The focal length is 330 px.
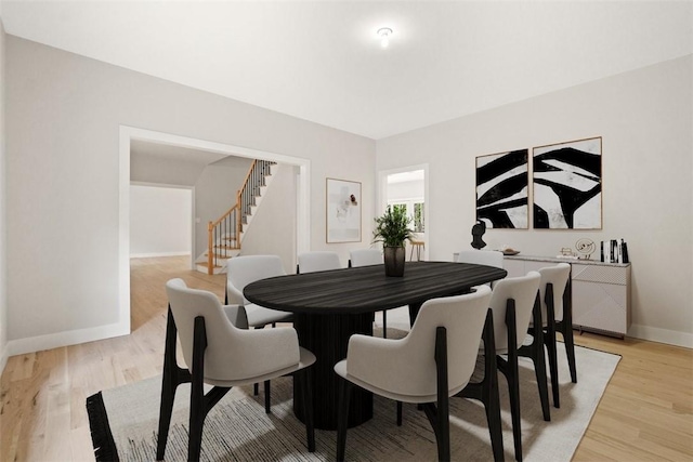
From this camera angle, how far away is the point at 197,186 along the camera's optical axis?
8414mm

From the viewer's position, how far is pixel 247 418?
188cm

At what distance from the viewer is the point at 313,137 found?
4930mm

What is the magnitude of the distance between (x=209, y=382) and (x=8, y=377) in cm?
211

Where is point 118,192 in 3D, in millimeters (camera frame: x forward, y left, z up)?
(3250, 2227, 381)

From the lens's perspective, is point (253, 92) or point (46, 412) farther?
point (253, 92)

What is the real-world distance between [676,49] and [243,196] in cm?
748

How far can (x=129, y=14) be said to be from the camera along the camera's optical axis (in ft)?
8.01

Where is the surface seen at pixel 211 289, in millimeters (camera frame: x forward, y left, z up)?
(5648, 2289, -993)

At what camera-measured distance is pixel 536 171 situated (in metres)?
3.98

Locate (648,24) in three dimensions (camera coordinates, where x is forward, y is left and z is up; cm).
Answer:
(257, -233, 160)

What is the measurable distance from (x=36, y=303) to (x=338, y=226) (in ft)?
11.7

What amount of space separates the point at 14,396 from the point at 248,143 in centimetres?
312

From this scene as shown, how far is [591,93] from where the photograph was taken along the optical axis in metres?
3.55

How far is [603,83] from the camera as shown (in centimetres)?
347

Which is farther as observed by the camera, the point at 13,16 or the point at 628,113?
the point at 628,113

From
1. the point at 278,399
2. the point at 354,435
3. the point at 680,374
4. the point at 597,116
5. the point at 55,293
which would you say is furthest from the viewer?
the point at 597,116

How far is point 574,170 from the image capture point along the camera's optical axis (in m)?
3.68

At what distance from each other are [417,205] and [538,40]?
24.0 feet

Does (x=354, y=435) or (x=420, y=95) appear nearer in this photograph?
(x=354, y=435)

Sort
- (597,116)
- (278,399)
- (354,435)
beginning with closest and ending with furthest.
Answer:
(354,435) → (278,399) → (597,116)

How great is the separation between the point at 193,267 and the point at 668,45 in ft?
28.8

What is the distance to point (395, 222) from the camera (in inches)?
91.6
